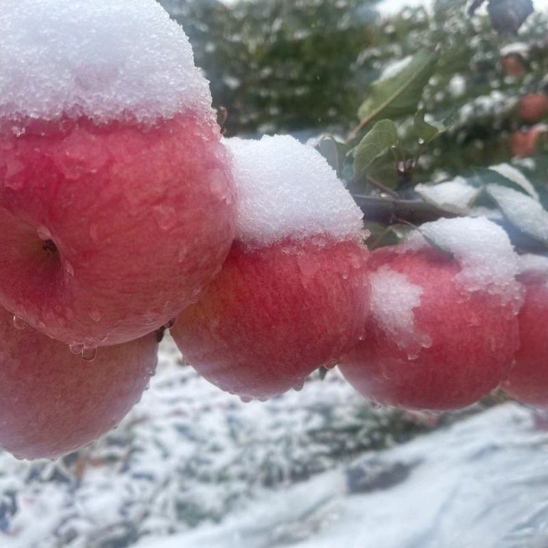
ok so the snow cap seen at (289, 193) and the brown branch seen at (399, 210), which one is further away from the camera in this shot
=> The brown branch.
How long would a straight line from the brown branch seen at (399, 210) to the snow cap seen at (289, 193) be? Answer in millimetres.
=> 99 mm.
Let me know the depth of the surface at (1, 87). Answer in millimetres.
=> 281 mm.
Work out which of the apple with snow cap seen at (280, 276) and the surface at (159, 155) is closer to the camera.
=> The surface at (159, 155).
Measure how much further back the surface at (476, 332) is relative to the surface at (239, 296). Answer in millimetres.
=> 56 mm.
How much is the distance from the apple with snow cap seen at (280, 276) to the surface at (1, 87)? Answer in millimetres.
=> 126 mm.
